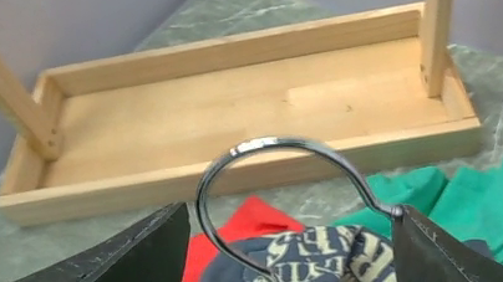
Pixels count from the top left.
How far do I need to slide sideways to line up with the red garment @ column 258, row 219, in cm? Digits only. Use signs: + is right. -4.3
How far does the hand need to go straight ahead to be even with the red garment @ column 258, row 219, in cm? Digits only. 18.4
